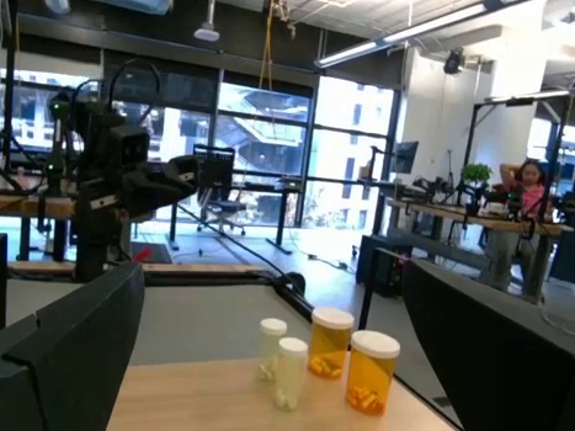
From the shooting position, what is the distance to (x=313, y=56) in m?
3.934

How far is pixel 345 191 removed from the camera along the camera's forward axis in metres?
4.145

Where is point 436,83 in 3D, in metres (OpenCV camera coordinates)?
(1.391, -1.248, 3.924)

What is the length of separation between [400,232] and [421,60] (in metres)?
1.777

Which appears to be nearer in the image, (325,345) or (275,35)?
(325,345)

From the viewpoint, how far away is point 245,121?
3.766m

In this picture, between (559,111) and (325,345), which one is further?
(559,111)

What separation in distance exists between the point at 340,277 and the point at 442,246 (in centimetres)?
82.8

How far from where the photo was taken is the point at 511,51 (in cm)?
389.4

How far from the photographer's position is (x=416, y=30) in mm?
3334

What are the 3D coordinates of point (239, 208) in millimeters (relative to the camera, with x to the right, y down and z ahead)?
(-455, -63, 3726)

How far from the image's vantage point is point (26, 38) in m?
3.006

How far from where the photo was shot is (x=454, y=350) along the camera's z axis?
0.296ft

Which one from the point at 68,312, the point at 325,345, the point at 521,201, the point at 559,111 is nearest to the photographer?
the point at 68,312

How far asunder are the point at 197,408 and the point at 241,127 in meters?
3.566

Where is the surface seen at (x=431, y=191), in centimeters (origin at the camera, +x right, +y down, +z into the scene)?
(98.8, -16.6, 288.5)

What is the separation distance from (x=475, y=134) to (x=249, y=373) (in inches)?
151.90

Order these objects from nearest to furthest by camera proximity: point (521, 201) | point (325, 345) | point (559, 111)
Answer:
point (325, 345) → point (521, 201) → point (559, 111)

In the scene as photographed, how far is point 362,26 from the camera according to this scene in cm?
388.4

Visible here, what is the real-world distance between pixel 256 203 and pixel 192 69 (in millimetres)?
1357

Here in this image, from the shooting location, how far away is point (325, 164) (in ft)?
13.339

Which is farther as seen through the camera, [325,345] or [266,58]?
[266,58]

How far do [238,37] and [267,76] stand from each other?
443 mm
